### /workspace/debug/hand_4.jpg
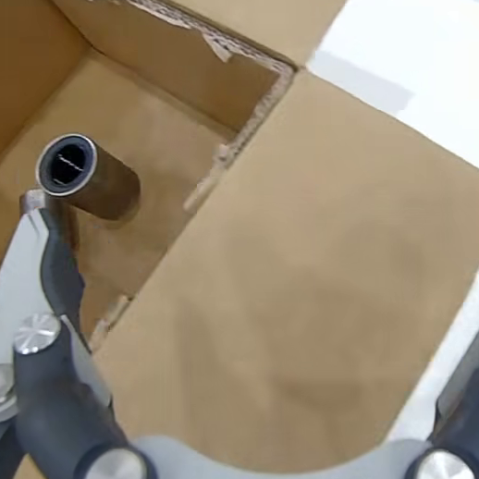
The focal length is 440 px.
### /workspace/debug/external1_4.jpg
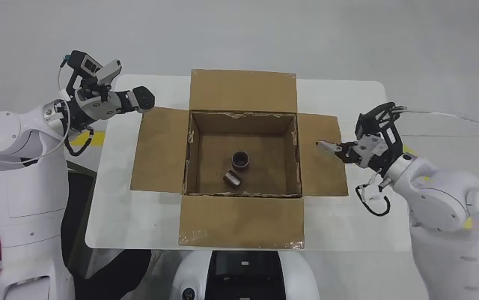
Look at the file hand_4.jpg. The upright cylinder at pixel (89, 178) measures 0.05 m across.
